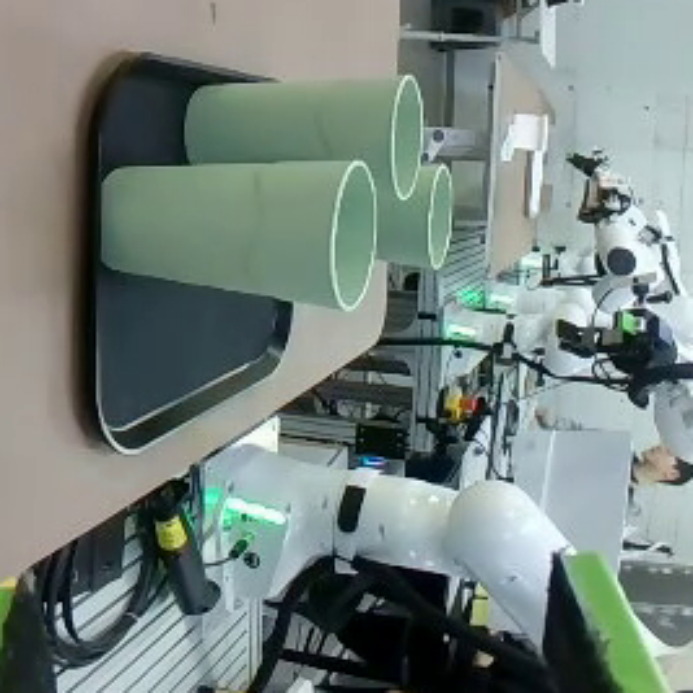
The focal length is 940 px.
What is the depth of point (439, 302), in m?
2.609
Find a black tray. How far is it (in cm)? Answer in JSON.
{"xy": [177, 351], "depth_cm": 68.9}
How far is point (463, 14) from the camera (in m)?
4.572
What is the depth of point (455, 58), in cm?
470.8
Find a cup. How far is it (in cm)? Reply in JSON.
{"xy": [268, 229], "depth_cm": 51.5}
